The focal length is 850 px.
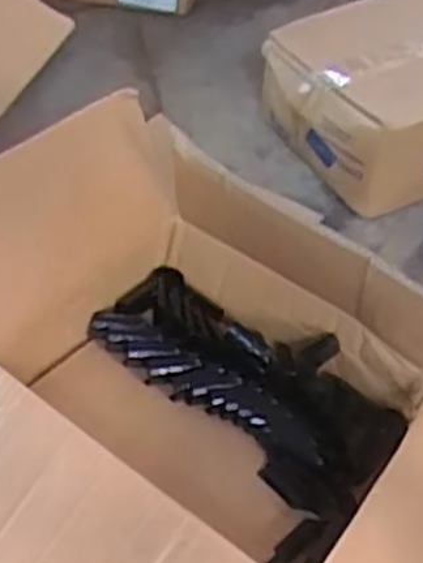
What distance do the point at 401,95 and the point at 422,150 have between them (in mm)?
102

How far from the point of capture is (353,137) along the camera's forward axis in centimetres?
116.8

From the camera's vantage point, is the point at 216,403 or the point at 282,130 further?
the point at 282,130

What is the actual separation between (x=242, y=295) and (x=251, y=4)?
3.262ft

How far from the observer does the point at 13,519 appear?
63.2cm

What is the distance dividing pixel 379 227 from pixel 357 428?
0.413m

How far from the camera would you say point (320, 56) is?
137.0cm

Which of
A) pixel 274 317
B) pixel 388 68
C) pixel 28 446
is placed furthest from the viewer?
pixel 388 68

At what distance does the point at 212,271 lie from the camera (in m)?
0.886

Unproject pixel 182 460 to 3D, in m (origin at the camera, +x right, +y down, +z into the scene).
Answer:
(-0.027, 0.166, 0.773)

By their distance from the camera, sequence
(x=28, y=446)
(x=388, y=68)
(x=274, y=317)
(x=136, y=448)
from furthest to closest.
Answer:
(x=388, y=68) → (x=274, y=317) → (x=136, y=448) → (x=28, y=446)

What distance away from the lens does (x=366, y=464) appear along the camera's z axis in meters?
0.785

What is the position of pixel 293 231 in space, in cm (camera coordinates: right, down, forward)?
(7.1, -4.3, 75.1)

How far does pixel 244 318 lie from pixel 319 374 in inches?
3.89

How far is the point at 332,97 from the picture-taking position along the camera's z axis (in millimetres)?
1179

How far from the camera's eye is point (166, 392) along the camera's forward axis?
80.7 centimetres

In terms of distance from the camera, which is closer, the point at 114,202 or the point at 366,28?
the point at 114,202

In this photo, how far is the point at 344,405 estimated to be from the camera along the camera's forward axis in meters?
0.843

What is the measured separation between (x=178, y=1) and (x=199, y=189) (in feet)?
3.076

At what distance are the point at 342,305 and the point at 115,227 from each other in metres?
0.230

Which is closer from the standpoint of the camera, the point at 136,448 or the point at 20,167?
the point at 20,167

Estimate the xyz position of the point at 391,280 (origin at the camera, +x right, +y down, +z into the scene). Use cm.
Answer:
(14.7, 0.0, 70.7)

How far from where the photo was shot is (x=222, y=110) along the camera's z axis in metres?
1.320
